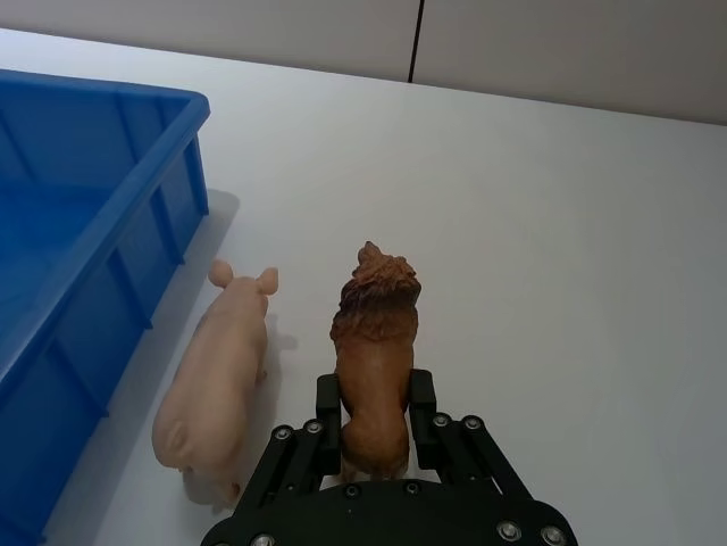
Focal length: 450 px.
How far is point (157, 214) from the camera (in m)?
0.220
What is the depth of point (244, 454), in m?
0.186
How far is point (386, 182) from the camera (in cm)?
34.1
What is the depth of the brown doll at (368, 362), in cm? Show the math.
True size ≈ 2.8 cm
Edge pixels: (337, 360), (413, 365)
Size in pixels = √((413 − 337)² + (365 − 360)²) = 76 px
Distance = focal length × true size / size in pixels = 450 × 2.8 / 76 = 16.6 cm
